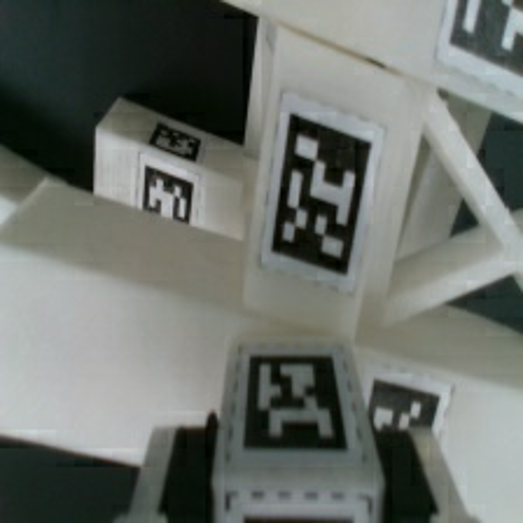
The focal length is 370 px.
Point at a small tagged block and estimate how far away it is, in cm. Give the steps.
Position in the image: (295, 437)
Edges: (220, 430), (370, 430)
Span in pixels = 370 - 220 = 150 px
Physical span ≈ 2.7 cm
Depth = focal length × physical span / span in pixels = 370 × 2.7 / 150 = 6.7 cm
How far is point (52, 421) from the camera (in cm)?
10.0
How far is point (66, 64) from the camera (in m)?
0.175
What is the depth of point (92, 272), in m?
0.093
